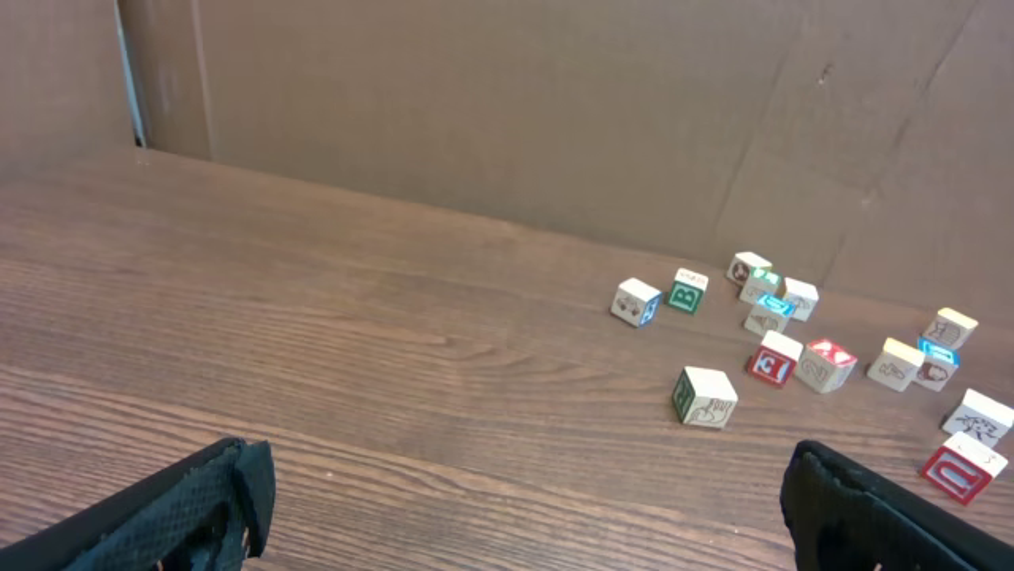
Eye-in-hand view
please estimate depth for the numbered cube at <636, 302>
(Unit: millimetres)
451
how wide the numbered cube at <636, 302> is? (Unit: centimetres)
3.8
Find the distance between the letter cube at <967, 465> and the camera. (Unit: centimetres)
33.2
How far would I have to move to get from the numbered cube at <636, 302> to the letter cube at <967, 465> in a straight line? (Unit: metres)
0.245
